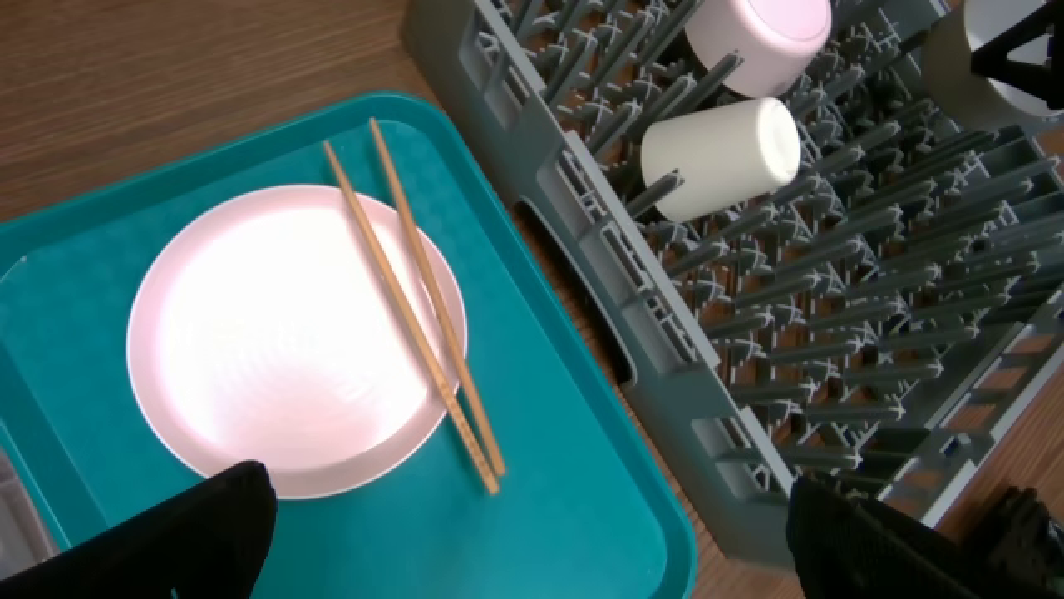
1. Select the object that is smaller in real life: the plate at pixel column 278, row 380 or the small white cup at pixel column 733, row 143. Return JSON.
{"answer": "small white cup"}
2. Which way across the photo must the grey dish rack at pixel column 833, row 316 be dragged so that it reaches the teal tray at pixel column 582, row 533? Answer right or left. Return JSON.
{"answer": "left"}
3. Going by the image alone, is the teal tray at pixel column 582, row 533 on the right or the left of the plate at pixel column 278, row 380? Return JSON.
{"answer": "right"}
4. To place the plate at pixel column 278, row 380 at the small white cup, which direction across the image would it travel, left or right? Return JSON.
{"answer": "right"}
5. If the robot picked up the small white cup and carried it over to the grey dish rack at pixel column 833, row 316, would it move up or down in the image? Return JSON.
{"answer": "down"}
